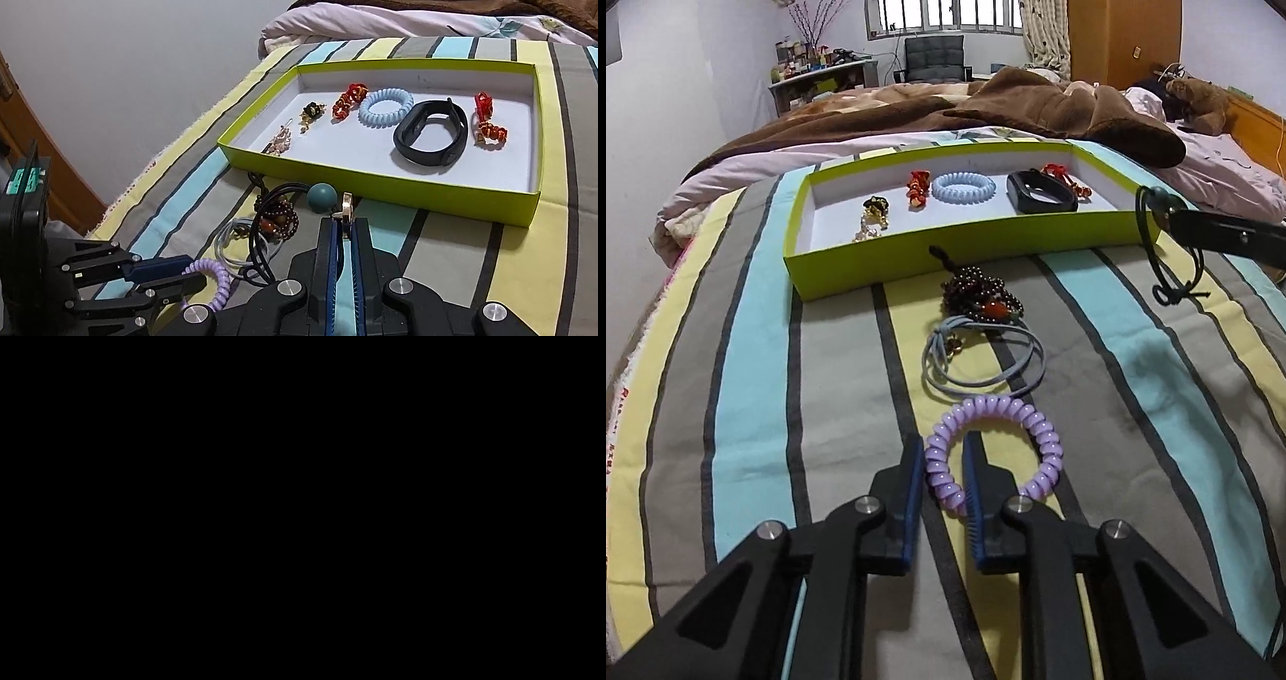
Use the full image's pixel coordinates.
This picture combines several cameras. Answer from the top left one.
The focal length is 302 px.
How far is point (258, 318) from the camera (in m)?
0.065
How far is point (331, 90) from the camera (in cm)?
35.5
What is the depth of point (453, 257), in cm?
16.2
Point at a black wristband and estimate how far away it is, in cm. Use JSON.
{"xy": [433, 136], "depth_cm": 24.1}
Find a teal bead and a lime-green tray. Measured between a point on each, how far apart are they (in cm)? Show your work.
Teal bead: pixel (321, 195), depth ≈ 12.8 cm
Lime-green tray: pixel (392, 192), depth ≈ 19.6 cm
Difference in the image plane ≈ 4.3 cm
Depth difference = 19.6 - 12.8 = 6.8 cm
Distance = √(difference in the image plane² + depth difference²) = √(4.3² + 6.8²) = 8.0 cm
